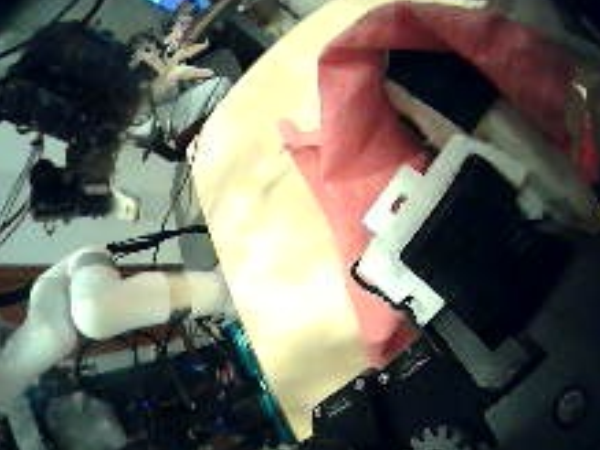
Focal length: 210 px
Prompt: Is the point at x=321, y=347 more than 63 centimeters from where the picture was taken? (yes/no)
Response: no

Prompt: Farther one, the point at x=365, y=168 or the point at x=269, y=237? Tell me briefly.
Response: The point at x=269, y=237 is the more distant one.

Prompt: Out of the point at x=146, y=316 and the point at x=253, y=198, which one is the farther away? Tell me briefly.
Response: The point at x=253, y=198 is the farther one.

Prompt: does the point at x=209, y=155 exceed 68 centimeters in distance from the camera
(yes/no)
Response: no

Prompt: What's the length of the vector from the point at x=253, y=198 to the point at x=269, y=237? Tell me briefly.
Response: About 8.4 centimeters, straight-line.

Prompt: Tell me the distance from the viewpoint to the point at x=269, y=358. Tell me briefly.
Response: The camera is 30.8 centimeters from the point at x=269, y=358.

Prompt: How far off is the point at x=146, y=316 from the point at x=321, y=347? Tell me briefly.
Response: They're about 28.4 centimeters apart.

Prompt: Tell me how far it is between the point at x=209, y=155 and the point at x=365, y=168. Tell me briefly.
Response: Looks like 41.3 centimeters.

